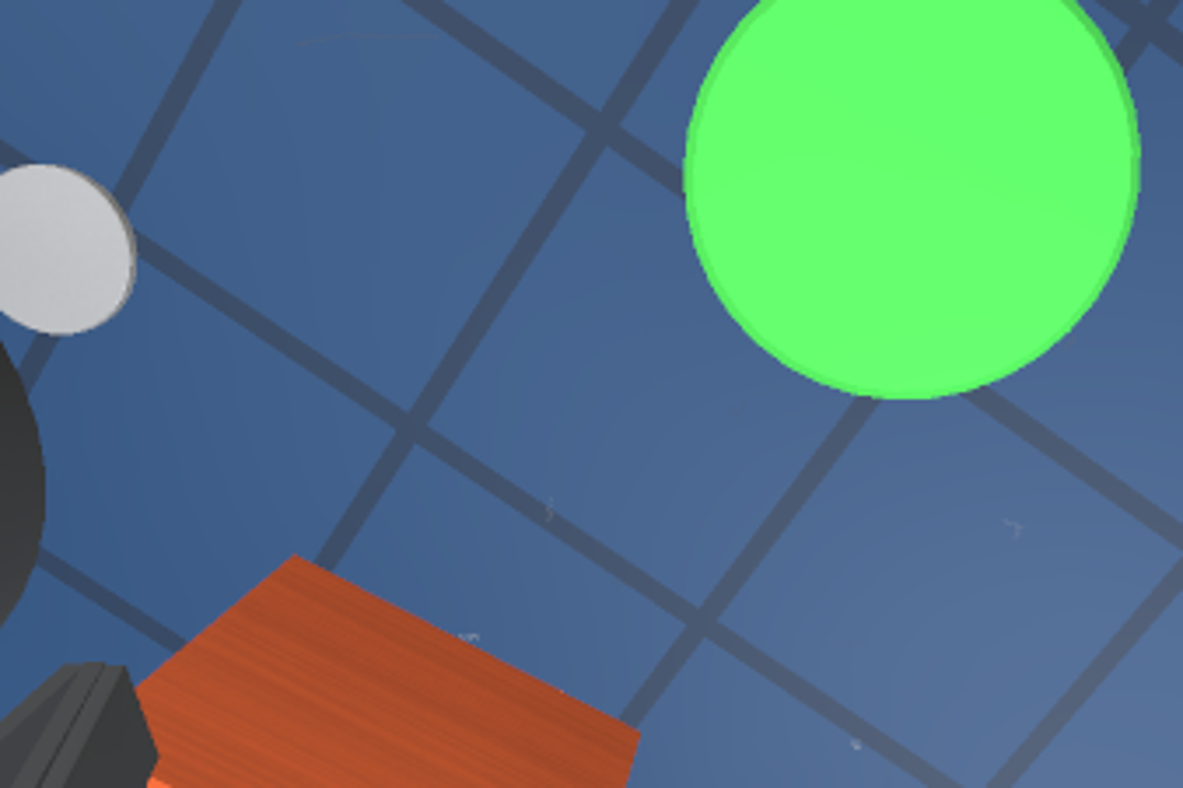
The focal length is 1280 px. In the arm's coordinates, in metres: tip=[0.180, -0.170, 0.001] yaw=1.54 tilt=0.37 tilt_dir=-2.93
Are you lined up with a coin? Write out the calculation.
Coin: pixel (50, 250)
Where the gripper would land: (743, 509)
Offset right in the image ≈ -0.083 m
Offset up in the image ≈ 0.031 m
Image right, in the arm's axes = (cos(yaw), sin(yaw)) = (cos(1.54), sin(1.54)) = (0.031, 1.000)
Image up, in the arm's axes = (-sin(yaw), cos(yaw)) = (-1.000, 0.031)
Move = offset right · image right + offset up · image up = -0.083 · (0.031, 1.000) + 0.031 · (-1.000, 0.031) = (-0.034, -0.082) m
Target = tip + move = (0.180, -0.170) + (-0.034, -0.082) = (0.146, -0.252) m
Distance to move = √((-0.034)² + (-0.082)²) = 0.089 m
Lined up (within 0.02 m)? 0.089 ≥ 0.02, so no
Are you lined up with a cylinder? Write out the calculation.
Cylinder: pixel (911, 169)
Where the gripper would land: (743, 509)
Offset right in the image ≈ 0.017 m
Offset up in the image ≈ 0.042 m
Image right, in the arm's axes = (cos(yaw), sin(yaw)) = (cos(1.54), sin(1.54)) = (0.031, 1.000)
Image up, in the arm's axes = (-sin(yaw), cos(yaw)) = (-1.000, 0.031)
Move = offset right · image right + offset up · image up = 0.017 · (0.031, 1.000) + 0.042 · (-1.000, 0.031) = (-0.041, 0.018) m
Target = tip + move = (0.180, -0.170) + (-0.041, 0.018) = (0.139, -0.152) m
Distance to move = √((-0.041)² + 0.018²) = 0.045 m
Lined up (within 0.02 m)? 0.045 ≥ 0.02, so no
